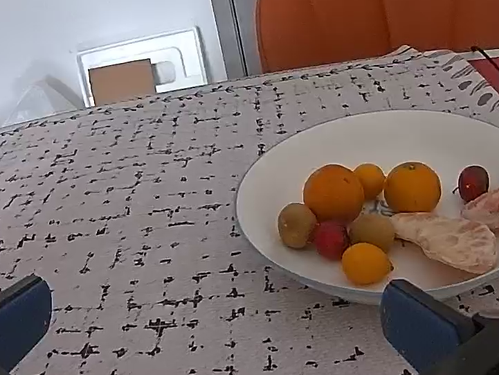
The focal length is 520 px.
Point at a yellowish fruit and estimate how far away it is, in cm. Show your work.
Position in the image: (365, 265)
Endpoints: (345, 273), (386, 253)
Size in the image = √((386 − 345)² + (273 − 253)²) = 46 px
Real size ≈ 2.6 cm
Depth = focal length × real size / size in the image = 520 × 2.6 / 46 = 29.4 cm
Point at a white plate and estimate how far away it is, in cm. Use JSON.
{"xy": [389, 140], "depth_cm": 38.8}
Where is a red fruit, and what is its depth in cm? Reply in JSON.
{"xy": [331, 240], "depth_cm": 30.2}
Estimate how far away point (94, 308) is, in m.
0.323
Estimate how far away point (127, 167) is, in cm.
48.1
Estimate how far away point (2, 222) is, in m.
0.440
